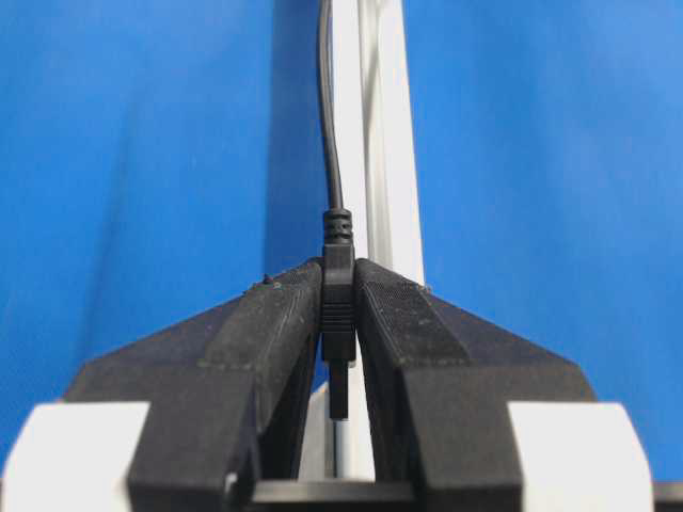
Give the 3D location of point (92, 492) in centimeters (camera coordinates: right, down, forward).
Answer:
(-2.1, 2.2, 6.1)

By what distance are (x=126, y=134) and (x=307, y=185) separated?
7.5 centimetres

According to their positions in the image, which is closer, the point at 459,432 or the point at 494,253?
the point at 459,432

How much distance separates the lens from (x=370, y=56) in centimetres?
27.0

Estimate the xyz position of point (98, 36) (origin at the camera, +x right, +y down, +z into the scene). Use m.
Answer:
(-0.100, -0.093, 0.292)

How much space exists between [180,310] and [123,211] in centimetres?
4.6

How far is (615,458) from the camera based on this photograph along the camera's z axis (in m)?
0.062

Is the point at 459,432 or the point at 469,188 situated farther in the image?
the point at 469,188

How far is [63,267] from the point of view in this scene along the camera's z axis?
240 mm

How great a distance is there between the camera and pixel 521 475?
61 millimetres

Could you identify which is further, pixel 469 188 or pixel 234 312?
pixel 469 188

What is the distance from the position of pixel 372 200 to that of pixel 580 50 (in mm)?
159

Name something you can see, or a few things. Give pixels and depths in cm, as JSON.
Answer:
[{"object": "ribbed plug", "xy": [338, 309], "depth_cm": 15.0}]

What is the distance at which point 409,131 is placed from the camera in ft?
0.834

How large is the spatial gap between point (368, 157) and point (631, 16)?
0.625 feet

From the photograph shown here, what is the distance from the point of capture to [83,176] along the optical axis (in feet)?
0.847

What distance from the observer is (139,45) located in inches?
11.50

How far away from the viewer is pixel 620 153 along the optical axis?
302 millimetres
